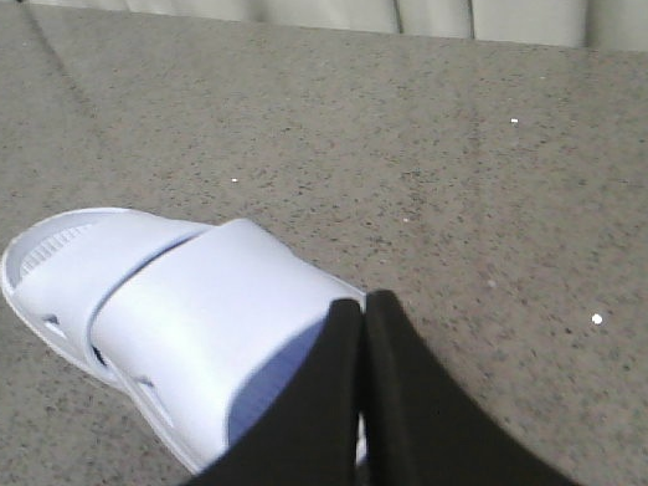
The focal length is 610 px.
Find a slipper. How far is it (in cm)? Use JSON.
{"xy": [195, 317], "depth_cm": 23.9}
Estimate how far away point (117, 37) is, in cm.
69.9
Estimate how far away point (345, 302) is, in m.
0.11
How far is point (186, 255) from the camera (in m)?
0.26
